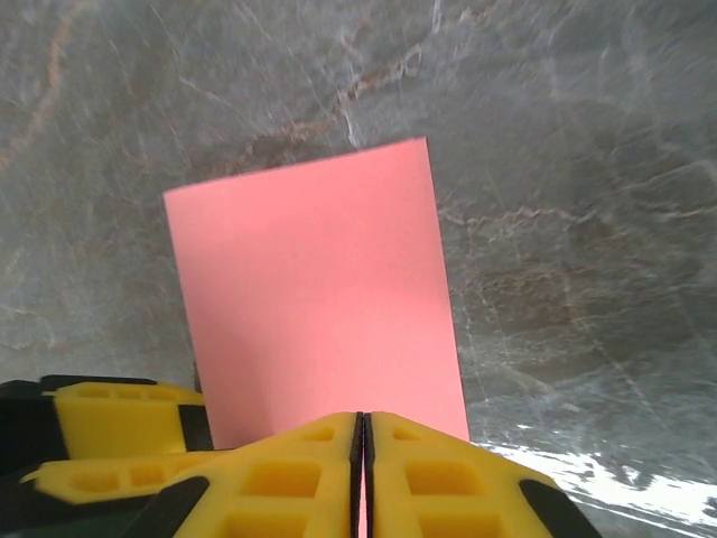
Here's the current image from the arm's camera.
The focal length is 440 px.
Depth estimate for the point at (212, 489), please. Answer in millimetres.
~61 mm
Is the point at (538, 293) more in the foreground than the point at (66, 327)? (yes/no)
yes
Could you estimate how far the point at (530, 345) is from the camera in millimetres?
~111 mm
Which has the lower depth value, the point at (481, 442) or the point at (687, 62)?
the point at (687, 62)
